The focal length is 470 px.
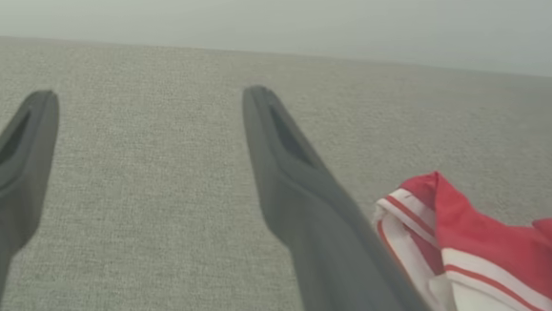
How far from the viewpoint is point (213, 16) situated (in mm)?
691

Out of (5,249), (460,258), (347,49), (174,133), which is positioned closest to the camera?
(5,249)

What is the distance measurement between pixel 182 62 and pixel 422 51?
18.11 inches

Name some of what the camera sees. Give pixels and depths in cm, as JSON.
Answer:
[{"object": "garment", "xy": [517, 284], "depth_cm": 28.4}]

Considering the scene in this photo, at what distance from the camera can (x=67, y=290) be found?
0.791 feet

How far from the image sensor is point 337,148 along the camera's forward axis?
386 millimetres

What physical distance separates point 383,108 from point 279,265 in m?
0.224

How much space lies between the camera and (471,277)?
0.281 m

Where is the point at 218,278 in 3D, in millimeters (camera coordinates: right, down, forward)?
(-32, 66, 270)

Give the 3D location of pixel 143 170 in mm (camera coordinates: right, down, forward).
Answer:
(-91, 11, 320)

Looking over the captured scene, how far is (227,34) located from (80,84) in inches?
13.91

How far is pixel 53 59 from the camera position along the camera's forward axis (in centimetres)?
43.8

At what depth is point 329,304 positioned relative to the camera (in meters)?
0.071

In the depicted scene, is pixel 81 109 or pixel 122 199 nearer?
pixel 122 199

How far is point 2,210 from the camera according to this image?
0.070 meters

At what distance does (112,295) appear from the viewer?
246mm

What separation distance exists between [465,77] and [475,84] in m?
0.016

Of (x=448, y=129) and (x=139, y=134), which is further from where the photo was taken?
(x=448, y=129)
